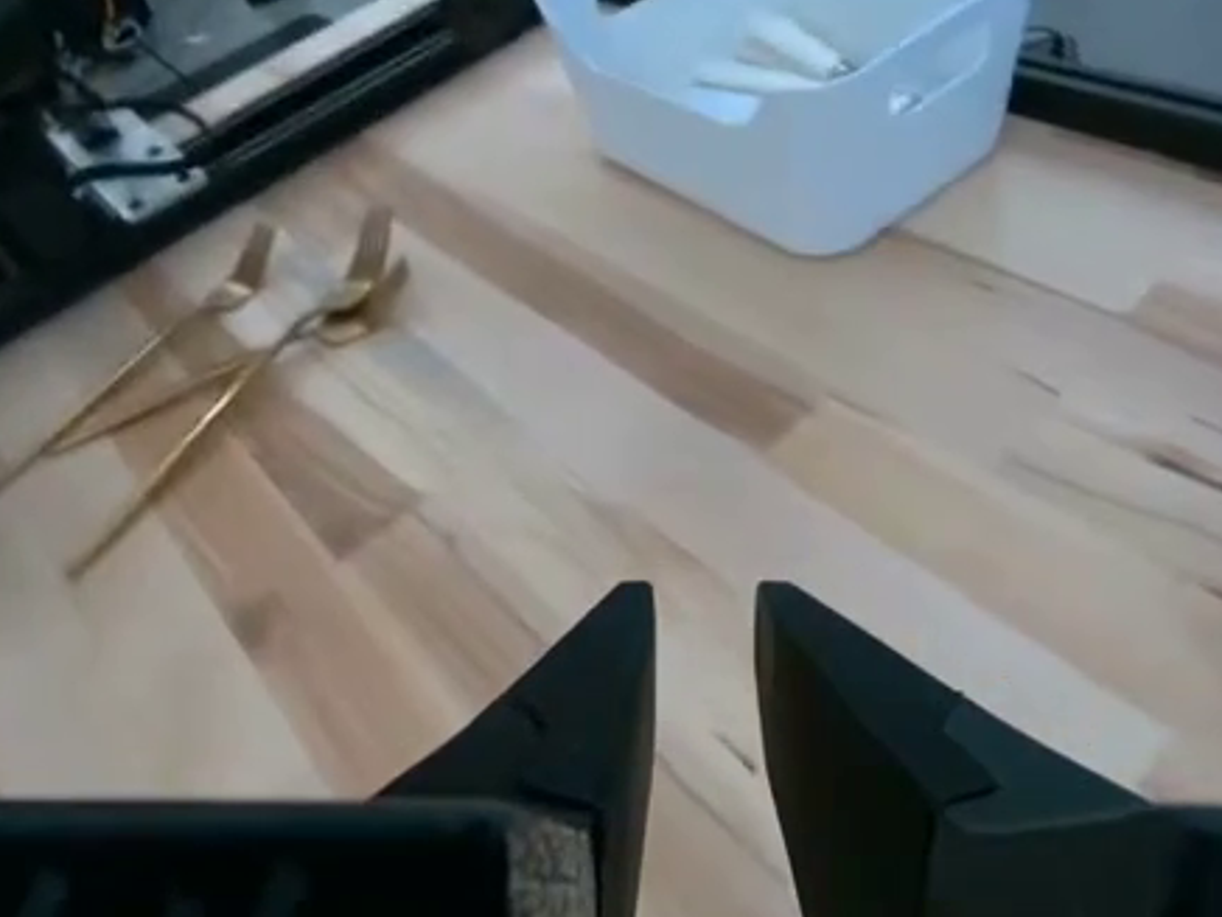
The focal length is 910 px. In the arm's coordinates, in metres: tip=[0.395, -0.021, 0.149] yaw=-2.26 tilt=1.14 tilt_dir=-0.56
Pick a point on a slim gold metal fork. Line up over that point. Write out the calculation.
Slim gold metal fork: pixel (245, 281)
Spot straight below the gripper: below the image
Offset right in the image ~ -0.253 m
Offset up in the image ~ 0.342 m
Image right, in the arm's axes = (cos(yaw), sin(yaw)) = (cos(-2.26), sin(-2.26)) = (-0.636, -0.772)
Image up, in the arm's axes = (-sin(yaw), cos(yaw)) = (0.772, -0.636)
Move = offset right * image right + offset up * image up = -0.253 * (-0.636, -0.772) + 0.342 * (0.772, -0.636) = (0.425, -0.022) m
Target = tip + move = (0.395, -0.021) + (0.425, -0.022) = (0.820, -0.043) m
Distance to move = sqrt(0.425**2 + (-0.022)**2) = 0.426 m
Lined up before moving (within 0.02 m)? 0.426 >= 0.02, so no
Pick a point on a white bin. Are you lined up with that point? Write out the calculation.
White bin: pixel (817, 164)
Spot straight below the gripper: below the image
Offset right in the image ~ 0.039 m
Offset up in the image ~ 0.262 m
Image right, in the arm's axes = (cos(yaw), sin(yaw)) = (cos(-2.26), sin(-2.26)) = (-0.636, -0.772)
Image up, in the arm's axes = (-sin(yaw), cos(yaw)) = (0.772, -0.636)
Move = offset right * image right + offset up * image up = 0.039 * (-0.636, -0.772) + 0.262 * (0.772, -0.636) = (0.177, -0.197) m
Target = tip + move = (0.395, -0.021) + (0.177, -0.197) = (0.572, -0.218) m
Distance to move = sqrt(0.177**2 + (-0.197)**2) = 0.265 m
Lined up (within 0.02 m)? 0.265 >= 0.02, so no
